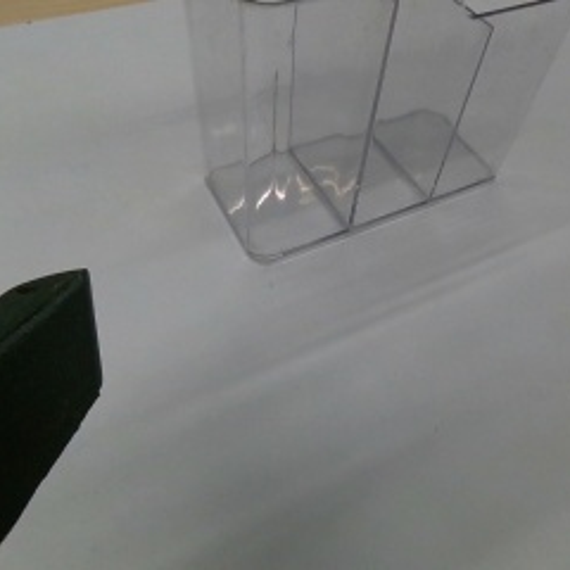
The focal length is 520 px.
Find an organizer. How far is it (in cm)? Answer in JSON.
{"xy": [366, 96], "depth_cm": 16.8}
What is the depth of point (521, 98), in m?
0.207
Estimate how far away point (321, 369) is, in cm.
18.0
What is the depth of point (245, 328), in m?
0.188
